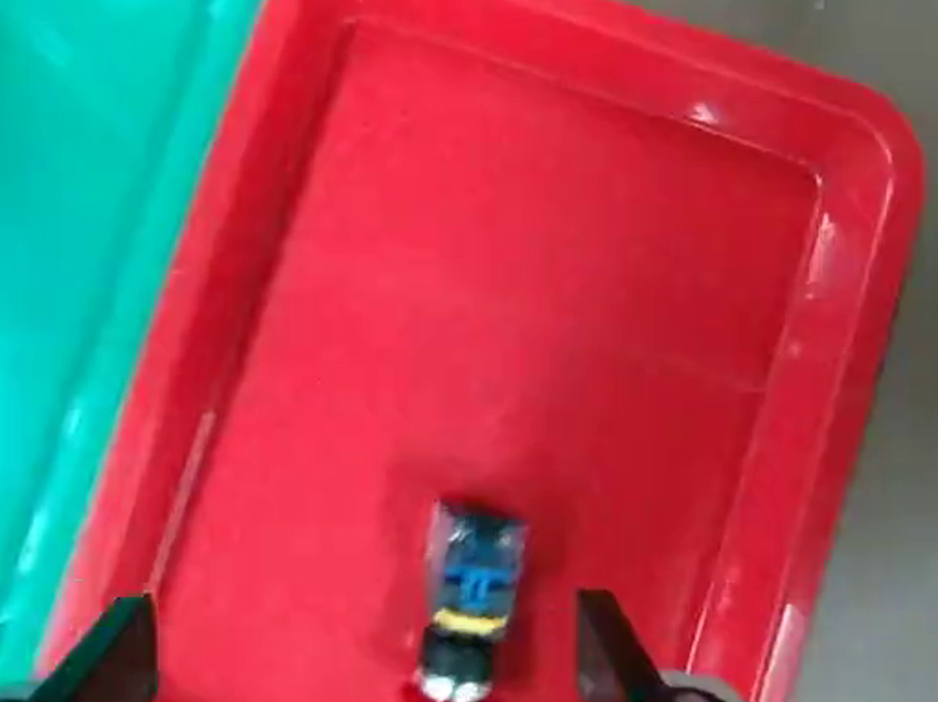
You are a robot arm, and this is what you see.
Query: If someone accidentally deleted half the image and the part of the green tray seen at (26,61) survived, which half went, right or left?
Result: right
Query: If someone looks at this photo as it is, which side, left or right, should they search for the green tray seen at (26,61)?
Result: left
